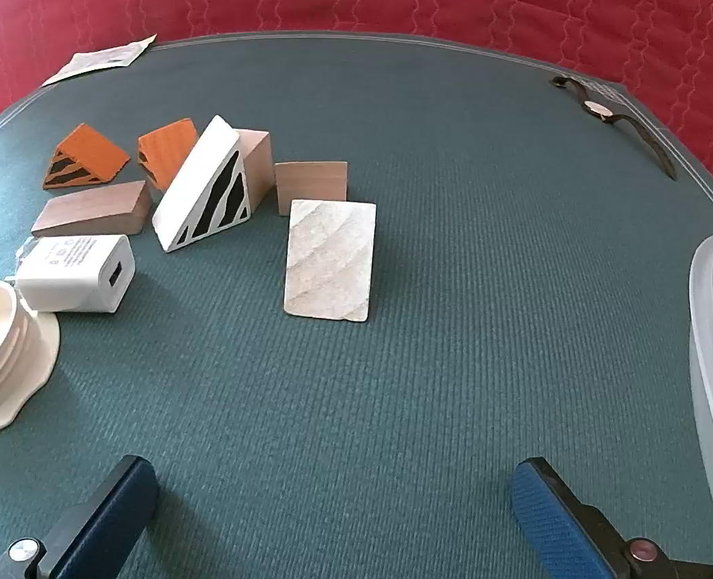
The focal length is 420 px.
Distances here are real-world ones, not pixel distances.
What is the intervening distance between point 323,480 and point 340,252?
75 mm

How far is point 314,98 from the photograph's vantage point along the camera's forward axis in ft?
0.941

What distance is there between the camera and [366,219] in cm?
14.5

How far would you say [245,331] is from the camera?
5.52 inches

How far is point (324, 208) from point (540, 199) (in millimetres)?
130

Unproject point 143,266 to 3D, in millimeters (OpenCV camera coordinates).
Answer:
(-89, -11, 161)

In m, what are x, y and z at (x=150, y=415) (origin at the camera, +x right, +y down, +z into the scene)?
(-0.064, 0.038, 0.116)

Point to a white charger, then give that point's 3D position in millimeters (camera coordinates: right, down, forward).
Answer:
(75, 274), at (-101, -8, 128)

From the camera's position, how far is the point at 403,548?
0.094m

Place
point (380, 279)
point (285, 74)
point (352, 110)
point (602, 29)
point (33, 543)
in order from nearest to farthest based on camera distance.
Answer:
point (33, 543) → point (380, 279) → point (352, 110) → point (285, 74) → point (602, 29)

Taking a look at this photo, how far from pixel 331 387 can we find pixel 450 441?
4.0 cm

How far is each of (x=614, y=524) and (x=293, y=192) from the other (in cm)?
17.4

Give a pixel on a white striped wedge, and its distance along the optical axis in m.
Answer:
[204, 192], 0.159 m

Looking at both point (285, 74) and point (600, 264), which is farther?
point (285, 74)

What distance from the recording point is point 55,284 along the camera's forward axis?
128mm

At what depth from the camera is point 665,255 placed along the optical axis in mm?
193

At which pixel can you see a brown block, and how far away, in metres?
(92, 216), 0.165 metres

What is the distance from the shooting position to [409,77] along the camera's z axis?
0.333 meters

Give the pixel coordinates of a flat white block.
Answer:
(331,260)

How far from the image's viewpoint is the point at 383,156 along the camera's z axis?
0.228 m

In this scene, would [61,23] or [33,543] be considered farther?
[61,23]
